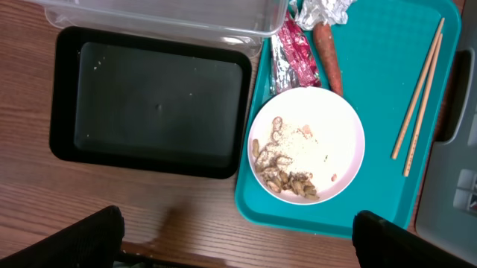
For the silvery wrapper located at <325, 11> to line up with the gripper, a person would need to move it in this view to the left.
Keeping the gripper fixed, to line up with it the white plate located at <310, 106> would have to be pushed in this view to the left.
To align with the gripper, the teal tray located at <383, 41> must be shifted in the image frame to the left.
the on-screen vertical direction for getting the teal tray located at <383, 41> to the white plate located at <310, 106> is down
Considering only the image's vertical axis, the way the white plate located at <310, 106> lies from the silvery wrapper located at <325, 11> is down.
